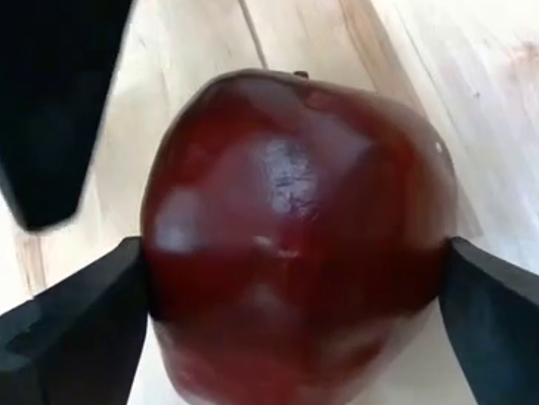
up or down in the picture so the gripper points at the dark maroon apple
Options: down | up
up

